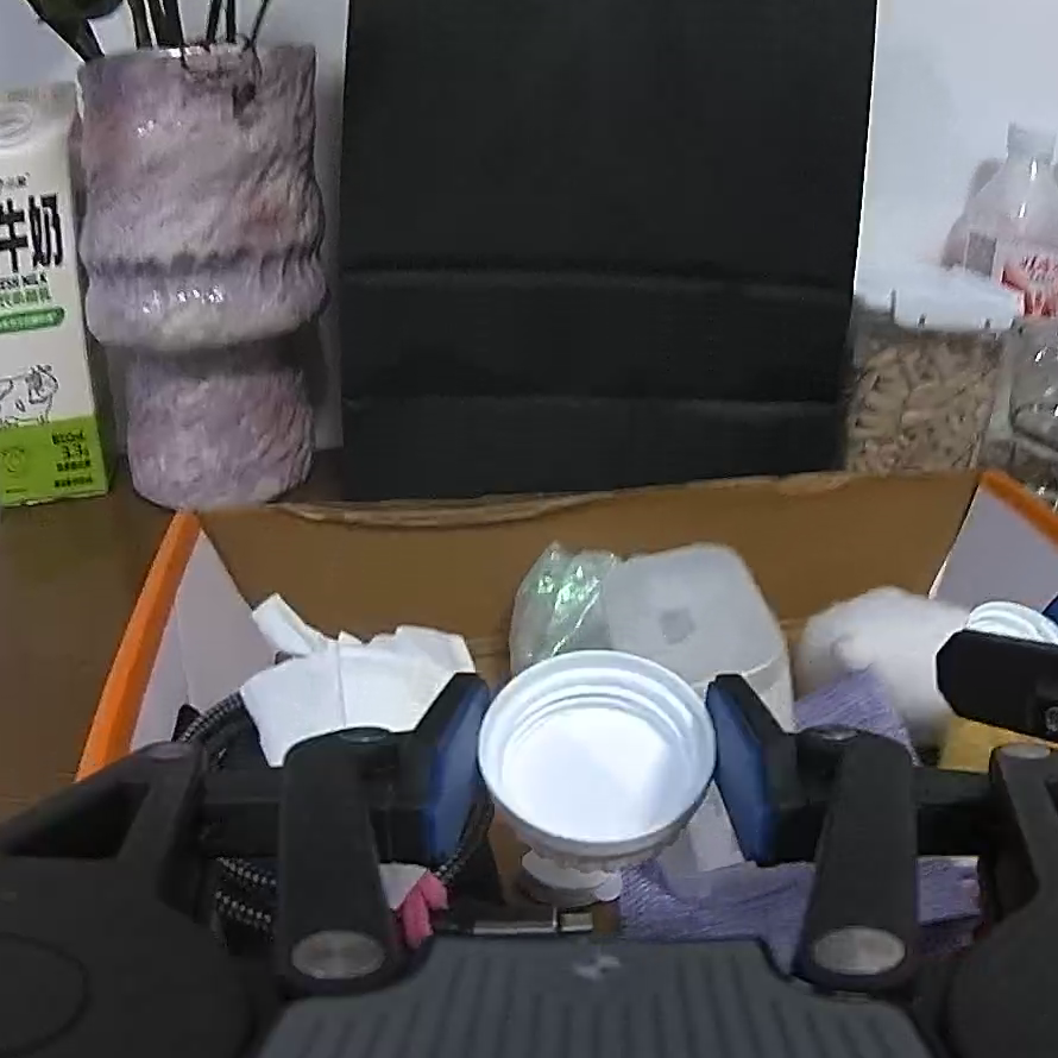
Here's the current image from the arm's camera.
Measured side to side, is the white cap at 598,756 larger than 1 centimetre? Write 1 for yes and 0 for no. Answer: 1
